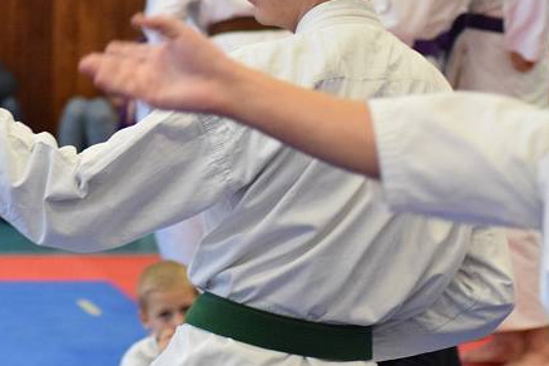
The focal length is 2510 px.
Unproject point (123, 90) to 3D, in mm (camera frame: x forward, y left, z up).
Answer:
(2805, 169, 103)

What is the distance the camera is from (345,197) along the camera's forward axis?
3.82 m

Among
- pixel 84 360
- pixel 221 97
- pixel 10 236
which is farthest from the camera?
pixel 10 236

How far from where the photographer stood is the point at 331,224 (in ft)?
12.5

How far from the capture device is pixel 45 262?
494 inches

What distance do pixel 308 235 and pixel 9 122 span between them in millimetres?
514

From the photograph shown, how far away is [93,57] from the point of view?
287 cm

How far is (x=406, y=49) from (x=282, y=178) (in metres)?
0.44

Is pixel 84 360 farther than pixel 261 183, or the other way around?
pixel 84 360

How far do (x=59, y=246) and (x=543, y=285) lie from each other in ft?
4.31

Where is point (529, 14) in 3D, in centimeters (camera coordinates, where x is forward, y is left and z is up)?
(917, -93, 61)

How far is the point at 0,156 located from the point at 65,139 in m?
10.9

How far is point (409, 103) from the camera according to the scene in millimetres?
2866

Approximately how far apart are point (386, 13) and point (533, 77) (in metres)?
0.69

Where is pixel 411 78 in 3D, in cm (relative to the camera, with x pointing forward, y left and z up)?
(404, -22, 17)

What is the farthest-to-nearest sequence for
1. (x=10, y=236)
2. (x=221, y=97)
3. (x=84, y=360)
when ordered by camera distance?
(x=10, y=236)
(x=84, y=360)
(x=221, y=97)

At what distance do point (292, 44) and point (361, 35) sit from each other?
131mm

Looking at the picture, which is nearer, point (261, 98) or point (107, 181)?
point (261, 98)

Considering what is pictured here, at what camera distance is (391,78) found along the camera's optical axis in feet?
13.2

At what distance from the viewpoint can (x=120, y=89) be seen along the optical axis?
2.81 m

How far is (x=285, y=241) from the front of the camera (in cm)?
382

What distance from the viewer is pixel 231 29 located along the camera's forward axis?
30.8 feet

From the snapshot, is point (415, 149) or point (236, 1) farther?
point (236, 1)
